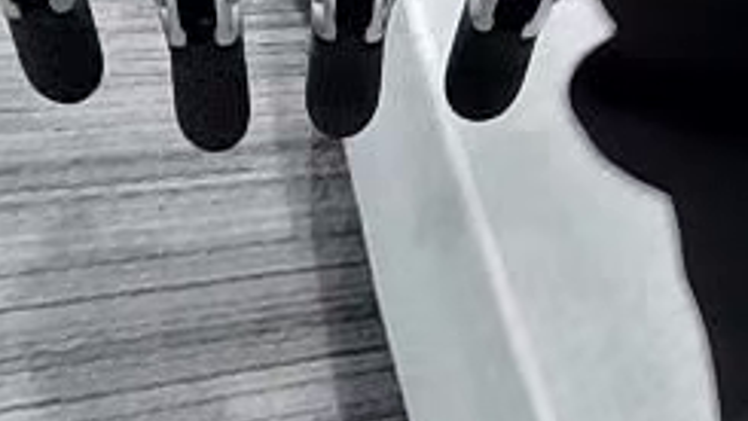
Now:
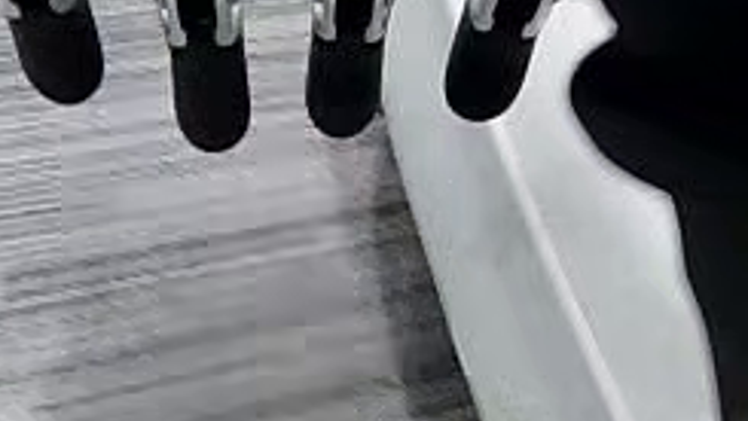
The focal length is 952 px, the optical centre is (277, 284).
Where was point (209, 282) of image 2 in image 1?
[125, 201]
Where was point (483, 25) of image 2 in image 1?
on the gripper
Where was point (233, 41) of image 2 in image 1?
on the gripper
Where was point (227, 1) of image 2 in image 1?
on the gripper
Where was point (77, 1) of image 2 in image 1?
on the gripper
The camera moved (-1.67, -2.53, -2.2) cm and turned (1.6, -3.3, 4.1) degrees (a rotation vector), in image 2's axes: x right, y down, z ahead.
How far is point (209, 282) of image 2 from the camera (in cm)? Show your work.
In image 1: (125, 201)
Lens distortion: small
Corrected for the turn = (125, 201) rotated by (-1.6, 3.3, -4.1) degrees = (176, 237)
Parallax in y = 237 − 282 = -45 px
Pixels from centre = 237 − 284 = -47 px
Depth = (focal length × move down − pixels from centre × move ahead) / parallax = (952 × (-2.53) − (-47) × (-2.2)) / (-45) = (-2408.56 − 103.4) / (-45) = -2511.96 / (-45) = 55.8 cm
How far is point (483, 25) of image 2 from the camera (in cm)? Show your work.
In image 1: it moves with the camera, so can't triangulate
Estimated depth ≈ 15.3 cm
